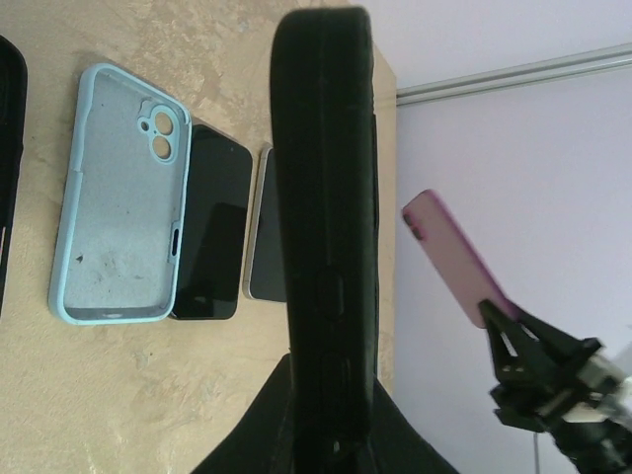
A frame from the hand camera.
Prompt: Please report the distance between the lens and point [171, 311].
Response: about 266 mm

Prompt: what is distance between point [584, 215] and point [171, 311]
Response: about 706 mm

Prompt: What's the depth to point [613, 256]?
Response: about 646 mm

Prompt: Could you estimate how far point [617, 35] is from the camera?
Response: about 625 mm

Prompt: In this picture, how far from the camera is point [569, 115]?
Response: about 697 mm

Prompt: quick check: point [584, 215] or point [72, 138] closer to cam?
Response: point [72, 138]

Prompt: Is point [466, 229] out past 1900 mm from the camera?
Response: no

